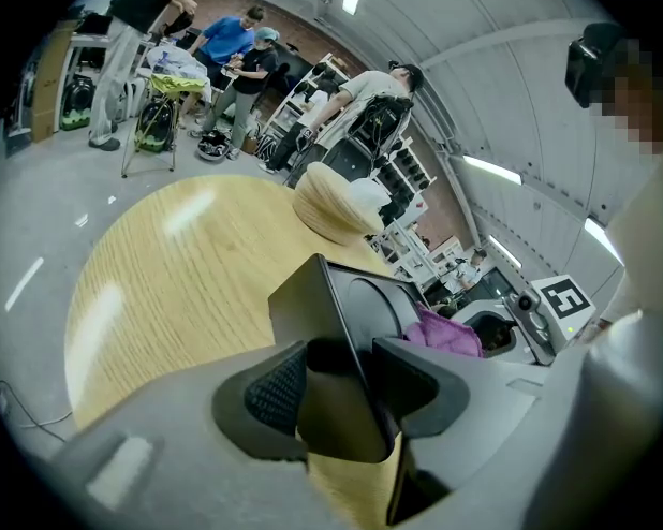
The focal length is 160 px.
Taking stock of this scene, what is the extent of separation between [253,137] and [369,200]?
9.121ft

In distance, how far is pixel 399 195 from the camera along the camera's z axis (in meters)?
2.899

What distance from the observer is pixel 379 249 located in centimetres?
240.1

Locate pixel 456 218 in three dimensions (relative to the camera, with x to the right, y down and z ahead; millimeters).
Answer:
(4155, -1576, 4502)

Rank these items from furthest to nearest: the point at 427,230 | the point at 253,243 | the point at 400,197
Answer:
1. the point at 427,230
2. the point at 400,197
3. the point at 253,243

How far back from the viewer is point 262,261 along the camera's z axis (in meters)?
0.190

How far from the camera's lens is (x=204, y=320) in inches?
4.41

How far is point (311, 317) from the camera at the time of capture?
11.0cm

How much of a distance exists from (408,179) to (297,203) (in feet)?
12.348

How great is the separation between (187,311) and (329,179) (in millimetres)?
281

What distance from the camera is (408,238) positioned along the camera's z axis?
1908mm

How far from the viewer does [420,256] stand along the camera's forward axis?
1740mm

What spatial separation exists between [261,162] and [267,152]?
195mm

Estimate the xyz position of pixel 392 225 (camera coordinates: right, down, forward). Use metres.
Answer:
(0.907, -0.591, 2.313)

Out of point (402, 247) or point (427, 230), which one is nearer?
point (402, 247)

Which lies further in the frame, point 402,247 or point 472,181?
point 472,181

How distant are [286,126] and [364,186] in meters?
3.071

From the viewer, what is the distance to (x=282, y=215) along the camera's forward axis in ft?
0.893

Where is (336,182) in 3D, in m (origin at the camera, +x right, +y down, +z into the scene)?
(0.009, -0.157, 0.291)

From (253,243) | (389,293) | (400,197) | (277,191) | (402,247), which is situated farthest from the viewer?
(400,197)

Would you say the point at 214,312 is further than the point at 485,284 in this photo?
No

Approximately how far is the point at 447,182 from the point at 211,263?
546.0 centimetres

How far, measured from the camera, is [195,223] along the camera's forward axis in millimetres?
144
